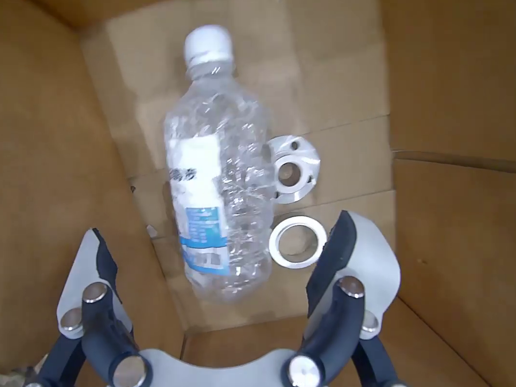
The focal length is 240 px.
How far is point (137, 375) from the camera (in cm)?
6.4
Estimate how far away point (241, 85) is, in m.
0.19
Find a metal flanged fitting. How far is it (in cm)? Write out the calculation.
Position in the image: (296, 158)
Edges: (292, 135), (299, 199)
Size in the image = sqrt((299 - 292)^2 + (199 - 135)^2) = 64 px
Actual size: about 5.6 cm
Depth = focal length * actual size / size in the image = 240 * 5.6 / 64 = 21.0 cm
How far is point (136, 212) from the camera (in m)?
0.22
